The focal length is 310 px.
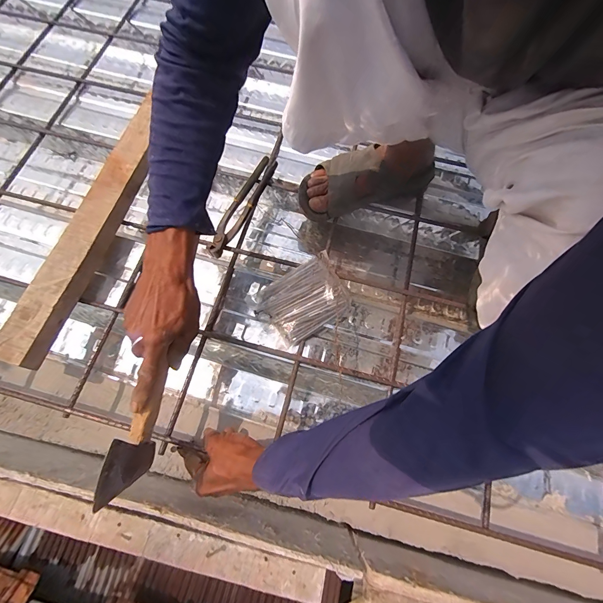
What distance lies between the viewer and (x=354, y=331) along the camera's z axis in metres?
0.51

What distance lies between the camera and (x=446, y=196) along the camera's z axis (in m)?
0.60

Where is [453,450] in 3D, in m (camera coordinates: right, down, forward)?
(0.090, 0.088, 0.184)

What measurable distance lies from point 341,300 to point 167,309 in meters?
0.26

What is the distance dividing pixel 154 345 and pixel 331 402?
0.30m

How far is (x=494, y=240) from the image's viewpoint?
1.059 ft

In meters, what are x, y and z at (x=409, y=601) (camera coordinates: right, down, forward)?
(0.114, 0.318, 0.331)

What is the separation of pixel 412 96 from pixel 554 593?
0.65 meters

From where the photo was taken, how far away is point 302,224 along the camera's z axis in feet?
2.04

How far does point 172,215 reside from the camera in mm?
333

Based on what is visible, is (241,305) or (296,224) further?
(296,224)

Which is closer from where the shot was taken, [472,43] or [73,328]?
[472,43]

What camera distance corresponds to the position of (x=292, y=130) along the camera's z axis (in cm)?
30.3

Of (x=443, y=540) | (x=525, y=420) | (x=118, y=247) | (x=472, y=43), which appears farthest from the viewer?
(x=118, y=247)

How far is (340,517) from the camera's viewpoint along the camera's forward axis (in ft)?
1.52

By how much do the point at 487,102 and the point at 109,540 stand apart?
2.013 ft

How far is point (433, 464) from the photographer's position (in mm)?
195

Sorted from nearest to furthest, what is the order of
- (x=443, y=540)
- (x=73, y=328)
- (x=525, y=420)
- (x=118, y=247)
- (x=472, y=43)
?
(x=525, y=420)
(x=472, y=43)
(x=443, y=540)
(x=118, y=247)
(x=73, y=328)

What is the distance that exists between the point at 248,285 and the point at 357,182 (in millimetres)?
255

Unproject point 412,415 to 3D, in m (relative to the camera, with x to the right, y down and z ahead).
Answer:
(0.073, 0.075, 0.206)

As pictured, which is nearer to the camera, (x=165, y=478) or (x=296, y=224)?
(x=165, y=478)

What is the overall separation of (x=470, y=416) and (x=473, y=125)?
0.29 m

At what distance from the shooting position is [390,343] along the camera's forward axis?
500 millimetres
